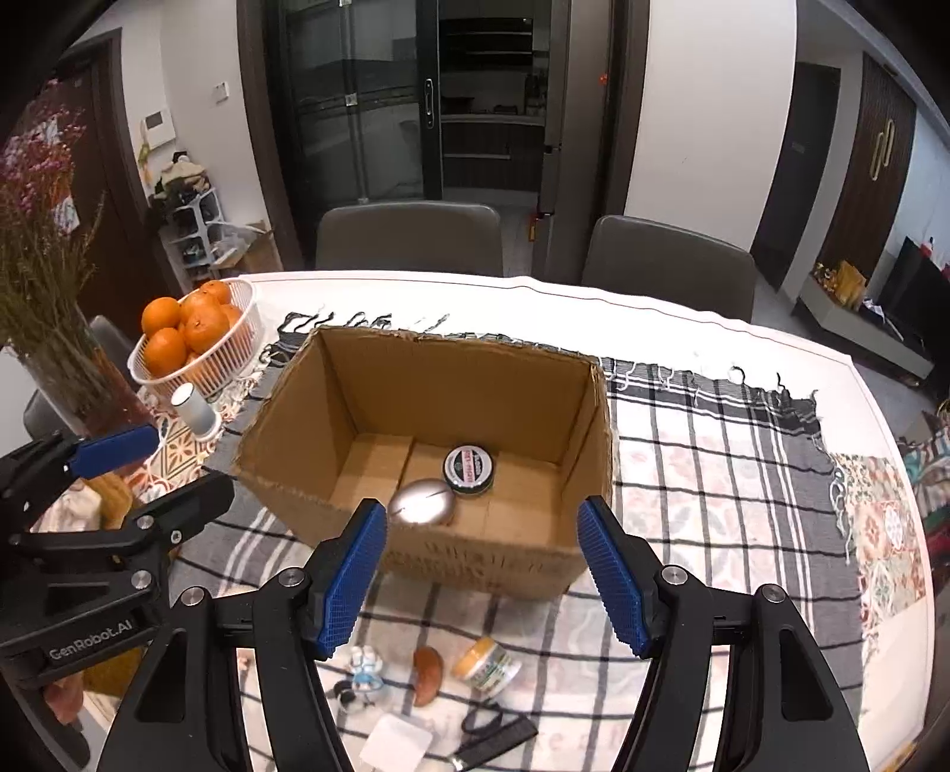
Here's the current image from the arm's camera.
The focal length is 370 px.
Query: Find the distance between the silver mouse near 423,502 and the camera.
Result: Close to 31.3 centimetres.
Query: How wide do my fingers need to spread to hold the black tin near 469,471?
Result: About 4.8 centimetres.
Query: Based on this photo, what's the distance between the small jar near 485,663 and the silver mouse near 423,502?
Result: They're about 14.8 centimetres apart.
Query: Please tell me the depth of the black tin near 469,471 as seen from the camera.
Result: 33.9 centimetres from the camera.
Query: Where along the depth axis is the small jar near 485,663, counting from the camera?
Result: I'd estimate 22.0 centimetres.
